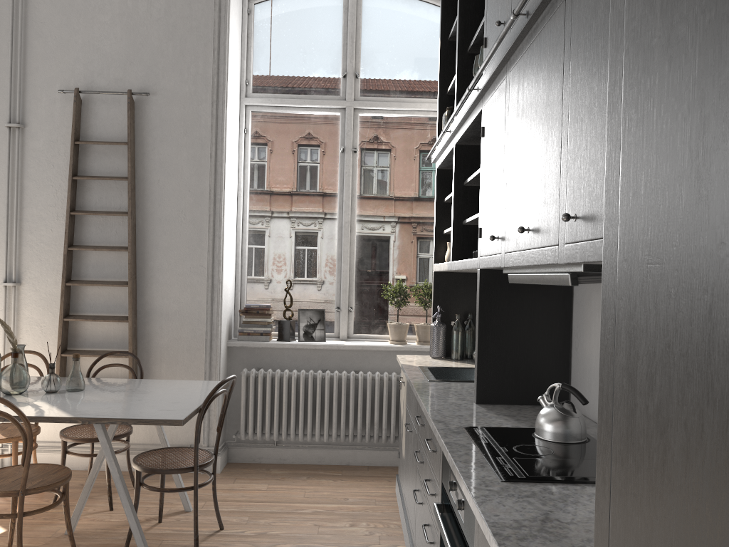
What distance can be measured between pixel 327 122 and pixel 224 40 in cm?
102

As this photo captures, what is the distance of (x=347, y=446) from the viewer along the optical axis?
16.3 ft

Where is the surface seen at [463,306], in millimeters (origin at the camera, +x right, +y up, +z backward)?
(673, -189, -4311)

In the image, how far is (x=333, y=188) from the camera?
5.19 m

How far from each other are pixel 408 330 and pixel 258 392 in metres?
1.31

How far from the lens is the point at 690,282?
621 millimetres

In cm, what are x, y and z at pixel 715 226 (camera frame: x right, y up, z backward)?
(32, 5, -58)

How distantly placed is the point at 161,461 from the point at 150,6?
10.7 ft

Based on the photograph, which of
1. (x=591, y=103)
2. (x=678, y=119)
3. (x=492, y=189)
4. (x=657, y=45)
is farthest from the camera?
(x=492, y=189)

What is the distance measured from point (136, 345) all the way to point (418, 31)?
3.34 meters

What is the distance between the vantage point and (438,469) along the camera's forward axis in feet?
7.81

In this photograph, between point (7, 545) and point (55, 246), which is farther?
point (55, 246)

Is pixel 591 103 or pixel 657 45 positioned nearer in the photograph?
pixel 657 45

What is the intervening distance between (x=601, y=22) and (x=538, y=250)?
66 cm

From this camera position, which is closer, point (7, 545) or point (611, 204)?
point (611, 204)

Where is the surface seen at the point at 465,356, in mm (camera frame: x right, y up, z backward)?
(673, -518, -4220)

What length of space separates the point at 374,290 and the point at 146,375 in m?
1.88

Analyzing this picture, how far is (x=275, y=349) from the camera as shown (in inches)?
195

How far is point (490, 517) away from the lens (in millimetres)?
1423

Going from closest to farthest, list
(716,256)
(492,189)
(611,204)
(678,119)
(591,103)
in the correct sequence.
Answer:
(716,256)
(678,119)
(611,204)
(591,103)
(492,189)

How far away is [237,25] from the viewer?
495cm

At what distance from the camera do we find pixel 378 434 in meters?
4.79

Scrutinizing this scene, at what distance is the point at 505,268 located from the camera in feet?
7.71
